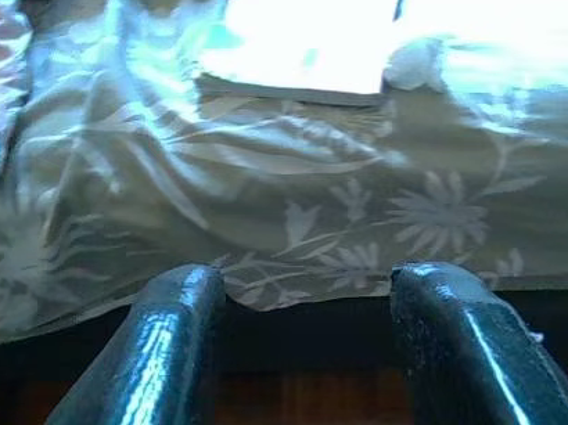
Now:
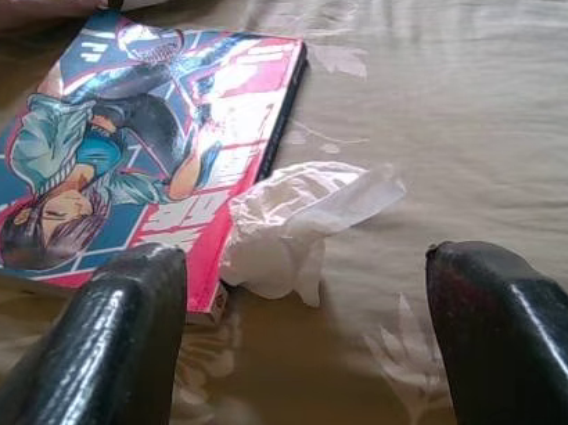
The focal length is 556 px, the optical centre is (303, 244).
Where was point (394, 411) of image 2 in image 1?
[491, 150]
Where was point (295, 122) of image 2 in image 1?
out of view
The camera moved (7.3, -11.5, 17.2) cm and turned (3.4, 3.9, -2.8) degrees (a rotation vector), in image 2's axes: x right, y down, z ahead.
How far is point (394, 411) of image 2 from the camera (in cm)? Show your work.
Match in image 1: (491, 150)
Lens distortion: small
Corrected for the turn = (491, 150) rotated by (-3.4, -3.9, 2.8) degrees = (452, 193)
Parallax in y = 193 - 411 = -218 px
Pixels from centre = 193 - 244 = -51 px
Depth = (focal length * move down - pixels from centre * move ahead) / parallax = (556 * (-11.5) - (-51) * 17.2) / (-218) = (-6394 - (-877.2)) / (-218) = -5516.8 / (-218) = 25.3 cm
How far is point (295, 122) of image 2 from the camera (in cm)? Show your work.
Match in image 1: out of view, so can't triangulate
Depth ≈ 33.2 cm
